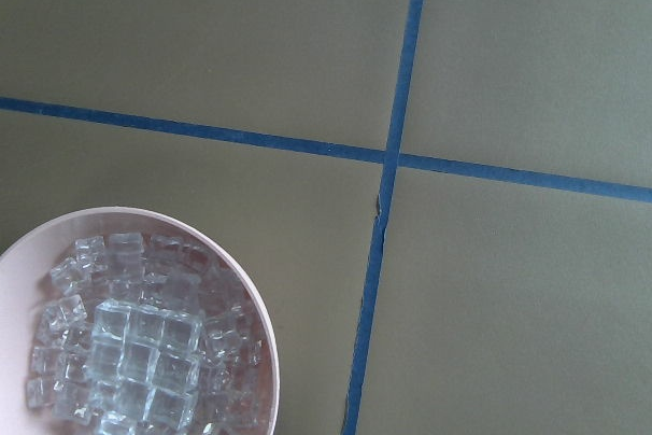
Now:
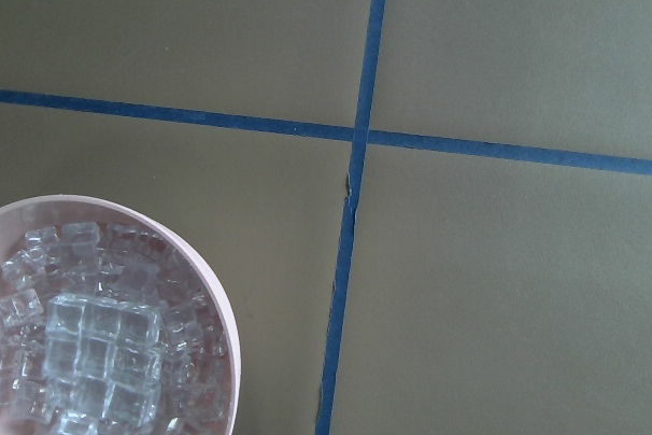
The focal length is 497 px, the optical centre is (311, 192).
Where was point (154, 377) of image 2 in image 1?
[192, 383]
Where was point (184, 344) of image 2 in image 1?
[223, 352]
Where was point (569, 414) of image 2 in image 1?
[586, 431]
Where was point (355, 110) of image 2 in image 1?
[387, 134]
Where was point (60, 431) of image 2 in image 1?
[101, 431]
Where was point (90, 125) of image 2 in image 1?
[134, 140]
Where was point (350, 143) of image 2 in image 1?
[381, 165]
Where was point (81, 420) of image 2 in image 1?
[120, 422]
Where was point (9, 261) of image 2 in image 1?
[57, 267]
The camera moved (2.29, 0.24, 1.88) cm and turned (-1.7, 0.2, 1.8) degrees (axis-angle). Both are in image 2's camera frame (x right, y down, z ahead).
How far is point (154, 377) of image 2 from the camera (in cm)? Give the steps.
Same point in image 1: (192, 383)
Lens distortion: small
Without the rotation = (192, 383) rotated by (1.7, -0.2, -1.8) degrees = (197, 370)
Shift in x = 197 - 154 = 43 px
Pixels from centre = 197 - 311 = -114 px
Depth = (focal length * move right - pixels from centre * move ahead) / shift = (497 * 2.29 - (-114) * 1.88) / 43 = (1138.13 - (-214.32)) / 43 = 1352.45 / 43 = 31.5 cm
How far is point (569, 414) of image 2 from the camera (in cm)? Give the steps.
Same point in image 1: (586, 431)
Lens distortion: small
Without the rotation = (586, 431) rotated by (1.7, -0.2, -1.8) degrees = (587, 404)
Shift in x = 587 - 569 = 18 px
Pixels from centre = 587 - 311 = 276 px
Depth = (focal length * move right - pixels from centre * move ahead) / shift = (497 * 2.29 - 276 * 1.88) / 18 = (1138.13 - 518.88) / 18 = 619.25 / 18 = 34.4 cm
